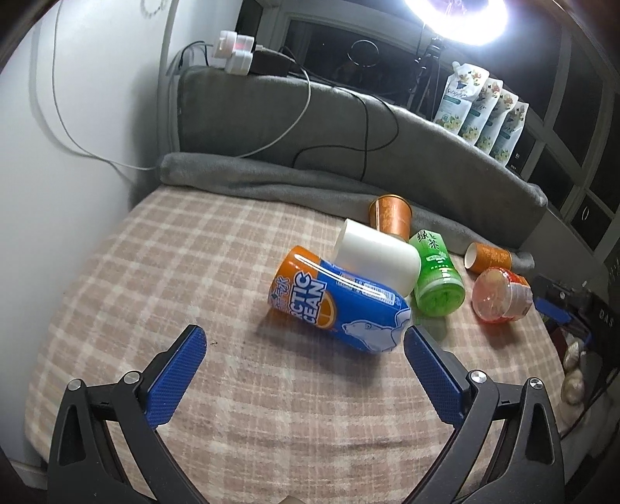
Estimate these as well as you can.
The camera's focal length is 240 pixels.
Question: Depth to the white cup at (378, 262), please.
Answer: Approx. 9.3 in

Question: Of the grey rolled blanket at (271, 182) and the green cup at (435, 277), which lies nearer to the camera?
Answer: The green cup

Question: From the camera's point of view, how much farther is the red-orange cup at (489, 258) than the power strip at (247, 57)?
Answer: Approx. 3.1 in

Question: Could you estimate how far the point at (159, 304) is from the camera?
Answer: Approx. 8.1 in

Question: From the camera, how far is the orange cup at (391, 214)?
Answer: Approx. 12.7 in

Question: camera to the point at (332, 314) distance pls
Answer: Approx. 7.7 in

